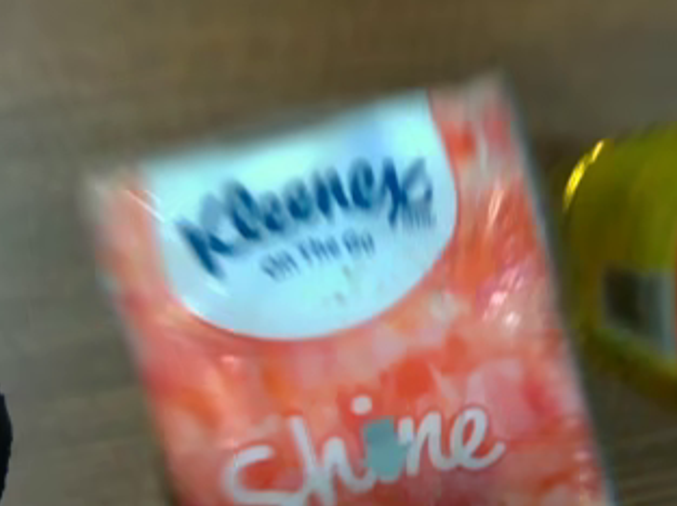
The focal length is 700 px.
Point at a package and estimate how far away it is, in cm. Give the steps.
Position in the image: (325, 251)
Opposite edges: (153, 413), (554, 312)
Size in pixels = sqrt((554 - 153)**2 + (413 - 312)**2) = 414 px
Real size ~ 4.9 cm
Distance from the camera = focal length * real size / size in pixels = 700 * 4.9 / 414 = 8.3 cm
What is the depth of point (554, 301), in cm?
8.9
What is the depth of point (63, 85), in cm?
18.7
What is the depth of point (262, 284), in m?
0.080
